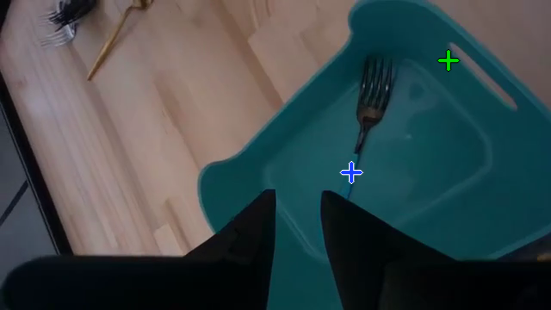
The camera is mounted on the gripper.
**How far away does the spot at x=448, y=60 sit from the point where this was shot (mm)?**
171 mm.

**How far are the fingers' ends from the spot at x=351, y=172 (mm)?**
141 mm.

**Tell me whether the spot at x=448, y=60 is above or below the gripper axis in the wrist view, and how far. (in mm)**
Up: 53 mm.

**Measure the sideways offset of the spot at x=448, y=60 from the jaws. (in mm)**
Right: 95 mm.

